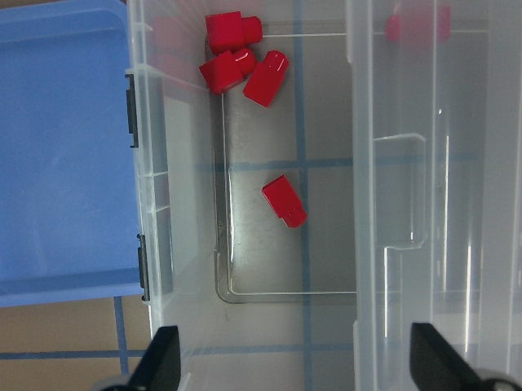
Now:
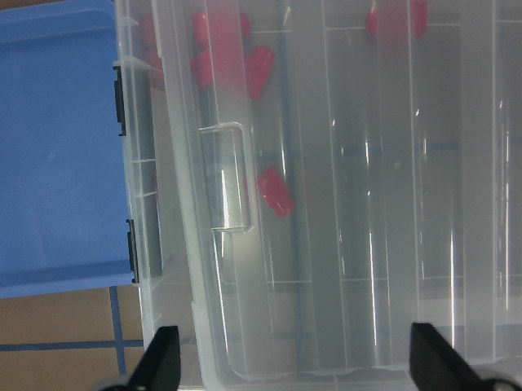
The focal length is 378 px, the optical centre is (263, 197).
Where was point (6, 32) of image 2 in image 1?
[10, 31]
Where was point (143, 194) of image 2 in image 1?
[156, 209]
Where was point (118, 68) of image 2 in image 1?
[131, 76]
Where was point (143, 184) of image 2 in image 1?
[155, 199]
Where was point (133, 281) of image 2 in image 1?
[143, 298]
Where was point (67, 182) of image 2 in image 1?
[71, 188]
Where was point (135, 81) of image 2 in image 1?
[149, 90]
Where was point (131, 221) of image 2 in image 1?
[142, 236]
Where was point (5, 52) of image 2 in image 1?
[8, 52]
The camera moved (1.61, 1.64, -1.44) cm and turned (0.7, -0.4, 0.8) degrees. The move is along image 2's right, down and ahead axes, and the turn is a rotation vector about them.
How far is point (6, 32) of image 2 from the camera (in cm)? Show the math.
Match in image 1: (10, 31)
Lens distortion: small
Without the rotation = (10, 31) rotated by (-0.7, 0.4, -0.8) degrees = (13, 41)
Disparity in y = 41 − 32 = 9 px, too small to triangulate
Estimated depth ≈ 43.6 cm
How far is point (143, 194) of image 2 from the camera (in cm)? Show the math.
Match in image 1: (156, 209)
Lens distortion: small
Without the rotation = (156, 209) rotated by (-0.7, 0.4, -0.8) degrees = (159, 215)
Disparity in y = 215 − 194 = 21 px
Pixels from centre = 215 − 197 = 18 px
Depth = (focal length × move down − pixels from centre × move ahead) / disparity = (378 × 1.64 − 18 × (-1.44)) / 21 = (619.92 − (-25.92)) / 21 = 645.84 / 21 = 30.8 cm
